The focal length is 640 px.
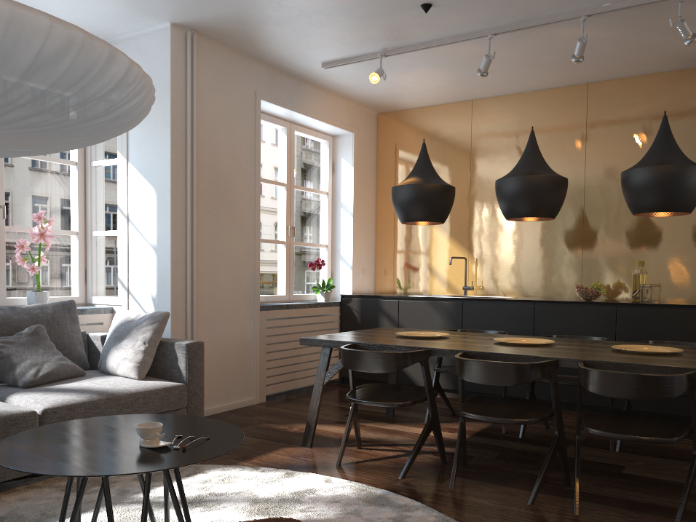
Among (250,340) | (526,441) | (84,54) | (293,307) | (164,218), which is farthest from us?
(293,307)

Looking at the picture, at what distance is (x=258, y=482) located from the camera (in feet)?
10.5

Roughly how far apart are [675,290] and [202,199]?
3897 millimetres

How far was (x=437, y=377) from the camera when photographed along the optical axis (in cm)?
472

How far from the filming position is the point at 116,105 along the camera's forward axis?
72.6 inches

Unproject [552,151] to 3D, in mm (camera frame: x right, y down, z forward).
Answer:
(1859, -992, 5943)

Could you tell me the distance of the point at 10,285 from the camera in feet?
157

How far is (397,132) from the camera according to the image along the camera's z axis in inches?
268

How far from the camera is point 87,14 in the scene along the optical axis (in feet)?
14.5

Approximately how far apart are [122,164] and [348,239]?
2.46 meters

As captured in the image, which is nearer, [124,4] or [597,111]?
[124,4]

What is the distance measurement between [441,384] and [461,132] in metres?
2.48

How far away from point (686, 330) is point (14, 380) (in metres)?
4.45

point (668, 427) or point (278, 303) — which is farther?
point (278, 303)

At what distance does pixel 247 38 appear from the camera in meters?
4.82

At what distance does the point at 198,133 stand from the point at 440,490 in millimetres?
3045

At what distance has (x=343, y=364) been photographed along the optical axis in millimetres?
3509

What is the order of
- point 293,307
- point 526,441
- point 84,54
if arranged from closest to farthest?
point 84,54, point 526,441, point 293,307

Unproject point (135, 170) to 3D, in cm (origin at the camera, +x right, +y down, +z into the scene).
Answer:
(-154, -65, 472)

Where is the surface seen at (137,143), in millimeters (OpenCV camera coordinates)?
(-1516, -842, 4714)

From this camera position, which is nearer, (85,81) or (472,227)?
(85,81)

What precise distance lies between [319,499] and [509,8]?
3.24 meters

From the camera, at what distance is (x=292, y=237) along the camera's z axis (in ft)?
19.9
